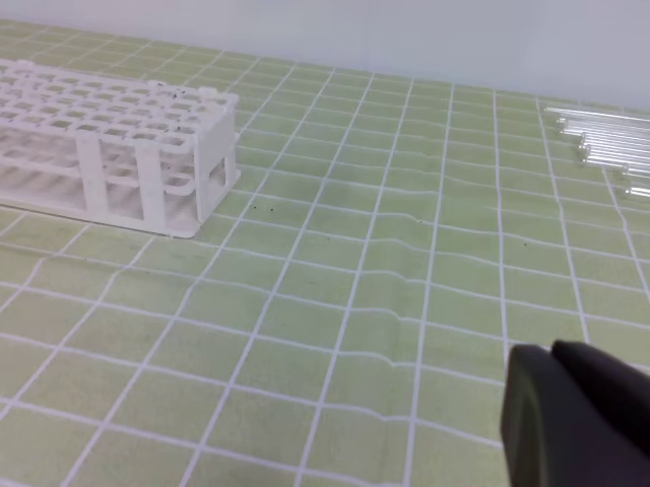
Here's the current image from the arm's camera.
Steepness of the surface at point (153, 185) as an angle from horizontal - 89°
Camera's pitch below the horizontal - 33°
